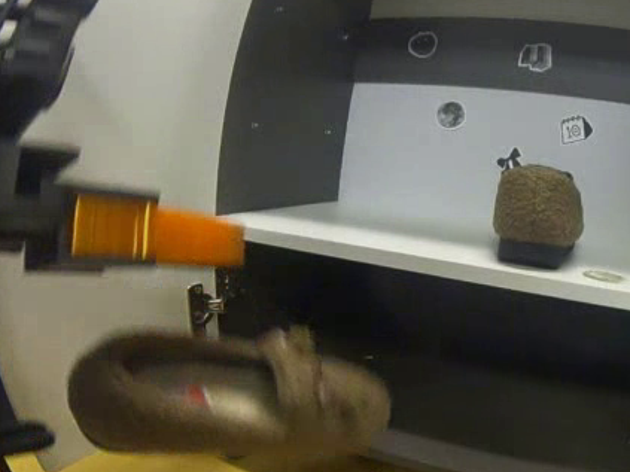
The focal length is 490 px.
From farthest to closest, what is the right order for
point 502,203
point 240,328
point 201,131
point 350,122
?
point 350,122, point 240,328, point 201,131, point 502,203

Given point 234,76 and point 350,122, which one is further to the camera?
point 350,122

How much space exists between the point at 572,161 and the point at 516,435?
392mm

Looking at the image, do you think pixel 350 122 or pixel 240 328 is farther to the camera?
pixel 350 122

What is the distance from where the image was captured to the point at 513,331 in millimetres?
601

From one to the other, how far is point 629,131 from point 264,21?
1.547 feet

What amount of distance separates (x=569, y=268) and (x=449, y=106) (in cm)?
36.4

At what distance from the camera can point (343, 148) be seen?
2.336 ft

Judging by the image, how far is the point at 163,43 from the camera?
39.0 centimetres

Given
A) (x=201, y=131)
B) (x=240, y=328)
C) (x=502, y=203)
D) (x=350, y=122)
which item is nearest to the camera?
(x=502, y=203)

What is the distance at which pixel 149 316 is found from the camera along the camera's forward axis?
0.448 m

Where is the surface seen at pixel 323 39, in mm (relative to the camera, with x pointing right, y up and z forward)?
(-13, 296, 600)

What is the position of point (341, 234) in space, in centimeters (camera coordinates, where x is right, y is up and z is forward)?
(2.5, 0.1, 44.1)

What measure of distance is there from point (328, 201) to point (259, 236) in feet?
0.873

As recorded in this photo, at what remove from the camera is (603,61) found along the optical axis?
499 millimetres

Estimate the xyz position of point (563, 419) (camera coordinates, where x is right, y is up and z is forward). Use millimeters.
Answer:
(255, -227, 424)

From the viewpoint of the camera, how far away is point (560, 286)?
0.306 meters

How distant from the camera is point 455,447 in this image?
39.4 cm

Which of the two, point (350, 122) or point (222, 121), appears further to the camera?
point (350, 122)

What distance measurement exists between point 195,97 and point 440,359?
0.462 meters

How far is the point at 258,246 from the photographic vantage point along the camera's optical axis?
0.574 m

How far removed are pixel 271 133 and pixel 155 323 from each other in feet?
0.891

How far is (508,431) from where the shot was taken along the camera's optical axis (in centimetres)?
41.2
